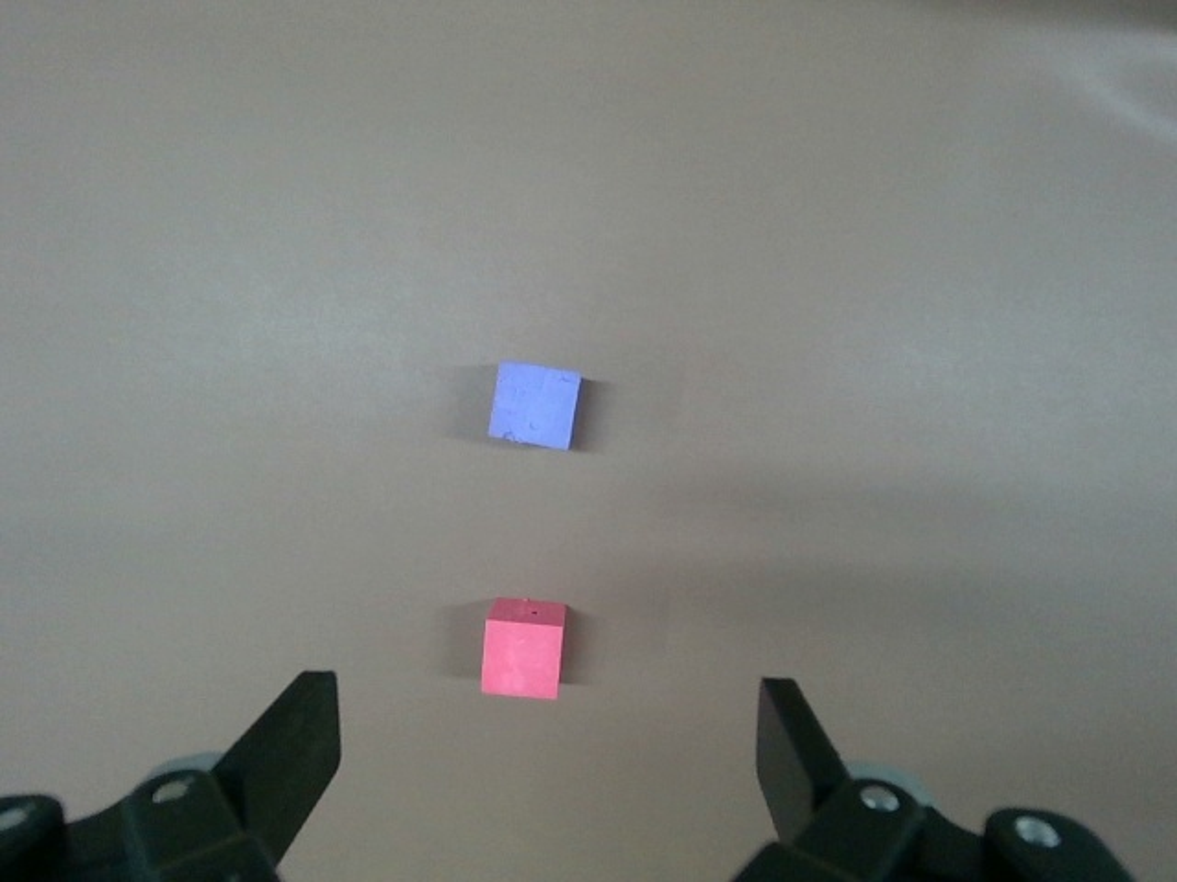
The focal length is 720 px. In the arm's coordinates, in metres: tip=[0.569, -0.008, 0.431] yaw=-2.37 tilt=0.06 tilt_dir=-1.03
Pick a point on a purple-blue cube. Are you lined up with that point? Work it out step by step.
Purple-blue cube: at (534, 412)
Where the gripper would land: (575, 509)
Gap right in the image ≈ -0.029 m
Gap up in the image ≈ 0.081 m
Image right, in the arm's axes = (cos(yaw), sin(yaw)) = (cos(-2.37), sin(-2.37)) = (-0.717, -0.697)
Image up, in the arm's axes = (-sin(yaw), cos(yaw)) = (0.697, -0.717)
Move = gap right × image right + gap up × image up = -0.029 × (-0.717, -0.697) + 0.081 × (0.697, -0.717) = (0.077, -0.038) m
New position = tip + move = (0.569, -0.008) + (0.077, -0.038) = (0.646, -0.046) m
Length of the move = √(0.077² + (-0.038)²) = 0.086 m
Lined up (within 0.02 m)? 0.086 ≥ 0.02, so no
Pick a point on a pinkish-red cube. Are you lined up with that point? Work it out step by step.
Pinkish-red cube: at (525, 629)
Where the gripper would land: (575, 509)
Gap right in the image ≈ -0.040 m
Gap up in the image ≈ -0.085 m
Image right, in the arm's axes = (cos(yaw), sin(yaw)) = (cos(-2.37), sin(-2.37)) = (-0.717, -0.697)
Image up, in the arm's axes = (-sin(yaw), cos(yaw)) = (0.697, -0.717)
Move = gap right × image right + gap up × image up = -0.040 × (-0.717, -0.697) + (-0.085) × (0.697, -0.717) = (-0.031, 0.089) m
New position = tip + move = (0.569, -0.008) + (-0.031, 0.089) = (0.538, 0.081) m
Length of the move = √((-0.031)² + 0.089²) = 0.094 m
Lined up (within 0.02 m)? 0.094 ≥ 0.02, so no
